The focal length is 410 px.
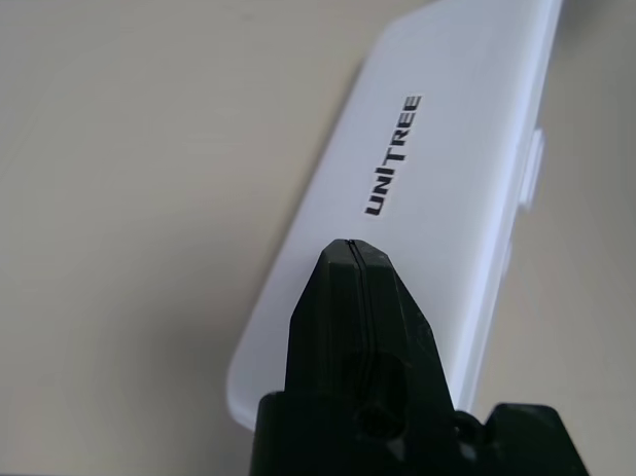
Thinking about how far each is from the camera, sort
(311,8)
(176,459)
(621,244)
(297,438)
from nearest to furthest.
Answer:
(297,438), (176,459), (621,244), (311,8)

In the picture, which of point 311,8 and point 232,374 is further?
point 311,8

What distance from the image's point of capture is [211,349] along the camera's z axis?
166mm

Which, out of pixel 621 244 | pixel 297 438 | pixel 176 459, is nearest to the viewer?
pixel 297 438

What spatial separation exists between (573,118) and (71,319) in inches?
10.40

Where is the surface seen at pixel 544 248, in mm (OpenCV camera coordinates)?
(106, 5, 190)

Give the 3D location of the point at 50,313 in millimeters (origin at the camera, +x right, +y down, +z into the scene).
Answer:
(-112, 31, 169)

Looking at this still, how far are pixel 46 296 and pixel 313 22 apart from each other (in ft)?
0.654

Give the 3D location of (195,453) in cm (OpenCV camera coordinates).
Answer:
(-4.6, 8.2, 15.3)

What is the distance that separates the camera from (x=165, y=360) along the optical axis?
16.4 centimetres

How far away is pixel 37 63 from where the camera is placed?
0.218 metres

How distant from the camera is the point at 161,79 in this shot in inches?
8.52

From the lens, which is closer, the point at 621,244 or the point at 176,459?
the point at 176,459

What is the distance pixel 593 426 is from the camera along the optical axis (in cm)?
16.2

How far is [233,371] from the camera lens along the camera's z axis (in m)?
0.163

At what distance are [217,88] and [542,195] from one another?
0.174 m

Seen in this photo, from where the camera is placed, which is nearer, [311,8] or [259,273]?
[259,273]

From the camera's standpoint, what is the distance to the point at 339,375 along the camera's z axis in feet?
0.224

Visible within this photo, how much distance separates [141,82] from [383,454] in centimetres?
22.1

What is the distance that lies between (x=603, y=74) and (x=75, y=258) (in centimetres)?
29.1

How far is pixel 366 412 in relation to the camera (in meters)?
0.061

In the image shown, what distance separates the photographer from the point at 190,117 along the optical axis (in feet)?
0.680

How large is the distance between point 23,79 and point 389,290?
9.16 inches
